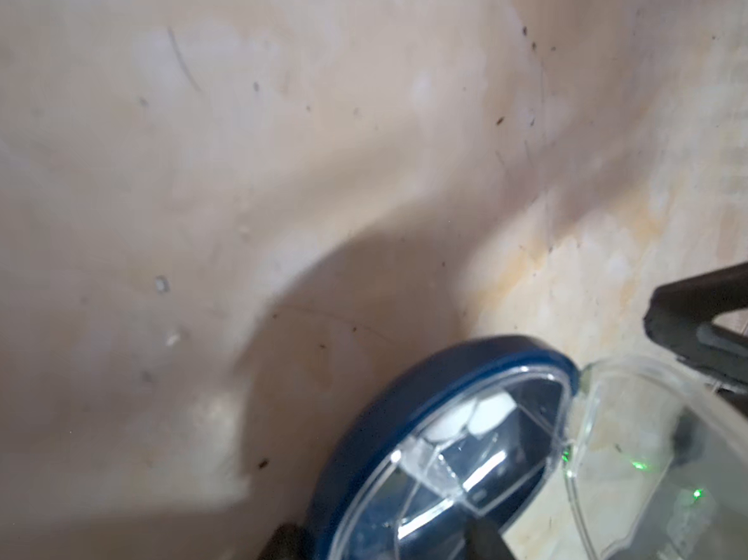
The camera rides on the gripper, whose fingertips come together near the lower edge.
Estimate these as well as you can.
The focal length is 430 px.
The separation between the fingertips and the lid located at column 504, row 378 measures 0.044 m.
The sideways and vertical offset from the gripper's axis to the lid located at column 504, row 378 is 0.026 m right and 0.033 m up.
